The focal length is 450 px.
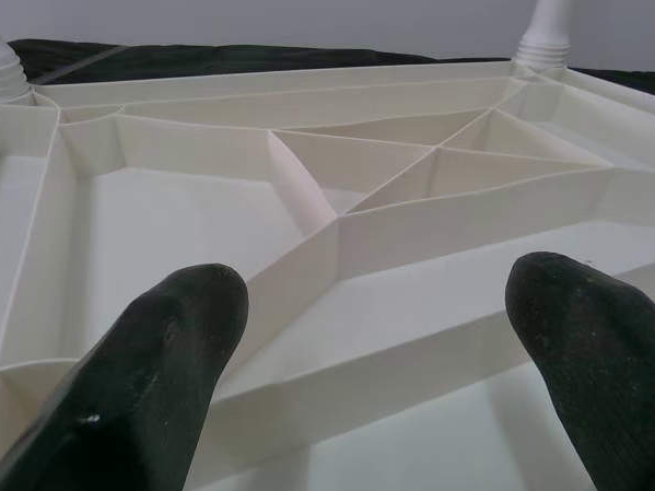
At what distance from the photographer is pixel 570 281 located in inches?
3.13

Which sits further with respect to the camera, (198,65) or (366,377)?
(198,65)

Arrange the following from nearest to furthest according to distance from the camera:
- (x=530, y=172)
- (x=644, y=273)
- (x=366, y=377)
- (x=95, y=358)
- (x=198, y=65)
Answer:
(x=95, y=358), (x=366, y=377), (x=644, y=273), (x=530, y=172), (x=198, y=65)

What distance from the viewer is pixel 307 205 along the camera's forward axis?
0.699ft

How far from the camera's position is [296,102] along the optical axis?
300 millimetres

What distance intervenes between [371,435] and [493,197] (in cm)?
12.5

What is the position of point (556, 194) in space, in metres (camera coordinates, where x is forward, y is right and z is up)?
(0.224, 0.117, 0.026)

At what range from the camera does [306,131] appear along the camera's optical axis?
260mm

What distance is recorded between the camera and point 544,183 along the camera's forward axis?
0.710ft

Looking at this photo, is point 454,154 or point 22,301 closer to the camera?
point 22,301

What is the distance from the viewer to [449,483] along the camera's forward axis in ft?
0.420

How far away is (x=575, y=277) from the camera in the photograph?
0.261 ft

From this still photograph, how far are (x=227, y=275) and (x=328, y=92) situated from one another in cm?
23.7

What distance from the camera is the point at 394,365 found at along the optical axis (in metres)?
0.134

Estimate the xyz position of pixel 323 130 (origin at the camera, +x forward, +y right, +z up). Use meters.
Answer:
(0.264, -0.003, 0.068)

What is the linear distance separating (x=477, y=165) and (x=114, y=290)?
18.9cm

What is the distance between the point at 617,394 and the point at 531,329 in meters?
0.027

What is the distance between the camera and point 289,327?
173 mm

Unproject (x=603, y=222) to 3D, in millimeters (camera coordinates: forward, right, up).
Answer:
(239, 151, 13)

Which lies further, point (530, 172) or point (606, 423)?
point (530, 172)

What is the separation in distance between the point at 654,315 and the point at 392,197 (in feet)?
0.518

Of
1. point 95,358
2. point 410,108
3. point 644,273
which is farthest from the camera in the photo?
point 410,108

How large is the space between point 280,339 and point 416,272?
0.071 meters
